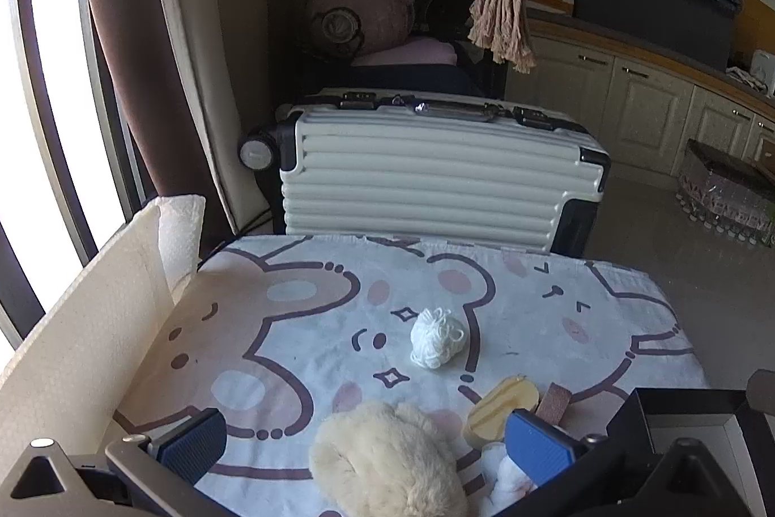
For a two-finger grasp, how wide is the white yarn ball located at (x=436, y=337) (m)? About 0.062 m
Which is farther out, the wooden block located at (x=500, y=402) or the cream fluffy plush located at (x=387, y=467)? The wooden block
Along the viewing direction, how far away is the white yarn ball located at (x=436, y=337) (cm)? About 43.1 cm
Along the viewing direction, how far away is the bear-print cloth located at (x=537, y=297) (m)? About 0.542 m
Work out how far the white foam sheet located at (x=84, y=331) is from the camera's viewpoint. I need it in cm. About 35.1 cm
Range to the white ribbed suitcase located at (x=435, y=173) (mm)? About 557 mm
